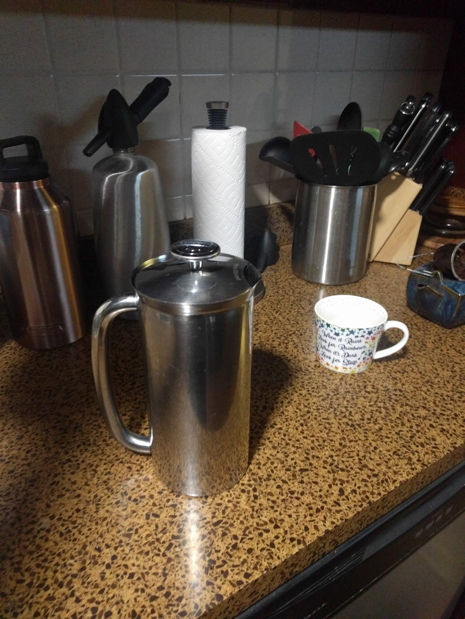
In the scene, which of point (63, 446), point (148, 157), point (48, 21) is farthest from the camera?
point (148, 157)

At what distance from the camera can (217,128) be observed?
74 centimetres

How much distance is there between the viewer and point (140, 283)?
0.38 metres

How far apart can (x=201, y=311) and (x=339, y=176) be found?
569 mm

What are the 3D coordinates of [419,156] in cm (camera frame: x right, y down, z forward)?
(40, -33, 94)

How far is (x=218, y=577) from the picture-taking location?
38 cm

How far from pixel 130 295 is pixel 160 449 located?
161mm

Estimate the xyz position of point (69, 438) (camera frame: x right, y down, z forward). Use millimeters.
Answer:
(-191, 151, 520)

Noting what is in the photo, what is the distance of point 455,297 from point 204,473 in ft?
1.70

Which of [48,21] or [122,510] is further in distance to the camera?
[48,21]

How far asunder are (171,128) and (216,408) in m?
0.60

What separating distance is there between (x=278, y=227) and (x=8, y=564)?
2.75 ft

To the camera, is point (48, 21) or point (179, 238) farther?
point (179, 238)

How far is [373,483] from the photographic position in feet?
1.56

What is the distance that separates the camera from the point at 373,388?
619 millimetres

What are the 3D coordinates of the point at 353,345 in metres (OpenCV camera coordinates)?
(0.17, 0.05, 0.62)

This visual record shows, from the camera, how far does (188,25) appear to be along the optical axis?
0.77 meters

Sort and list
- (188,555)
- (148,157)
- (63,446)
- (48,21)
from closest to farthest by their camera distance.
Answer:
1. (188,555)
2. (63,446)
3. (48,21)
4. (148,157)

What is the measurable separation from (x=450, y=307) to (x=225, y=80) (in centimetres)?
59

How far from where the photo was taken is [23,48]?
0.66 metres

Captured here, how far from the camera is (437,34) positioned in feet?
3.68

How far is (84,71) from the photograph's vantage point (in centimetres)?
71

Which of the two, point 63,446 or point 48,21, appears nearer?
point 63,446
